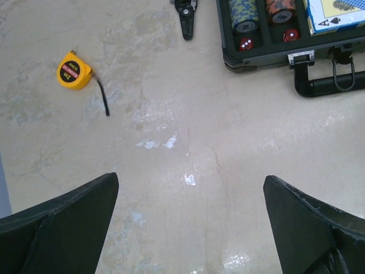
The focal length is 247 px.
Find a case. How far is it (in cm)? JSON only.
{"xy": [266, 54], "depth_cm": 34.5}
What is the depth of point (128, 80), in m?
0.433
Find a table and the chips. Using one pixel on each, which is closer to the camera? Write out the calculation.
Table: pixel (186, 126), depth ~ 40.8 cm
Chips: pixel (243, 11), depth ~ 34.0 cm
Compare the depths: 34.0 < 40.8
Answer: chips
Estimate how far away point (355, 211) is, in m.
0.355
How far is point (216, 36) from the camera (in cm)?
41.4
